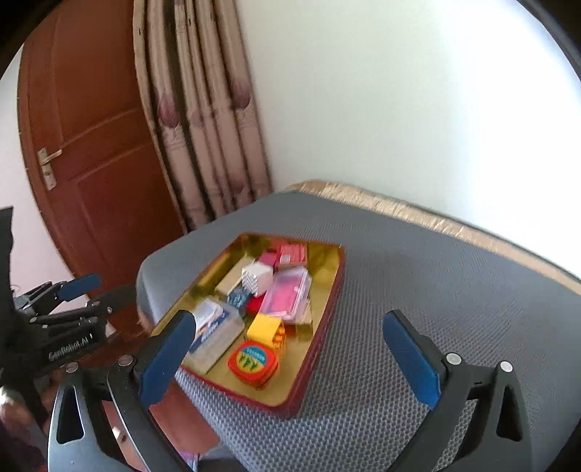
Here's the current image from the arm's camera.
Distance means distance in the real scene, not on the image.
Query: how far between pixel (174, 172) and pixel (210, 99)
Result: 0.309m
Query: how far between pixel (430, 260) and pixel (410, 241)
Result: 0.068m
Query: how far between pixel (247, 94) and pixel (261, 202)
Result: 0.434m
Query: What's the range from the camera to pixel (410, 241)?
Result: 0.418m
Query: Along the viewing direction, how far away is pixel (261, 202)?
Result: 0.664m
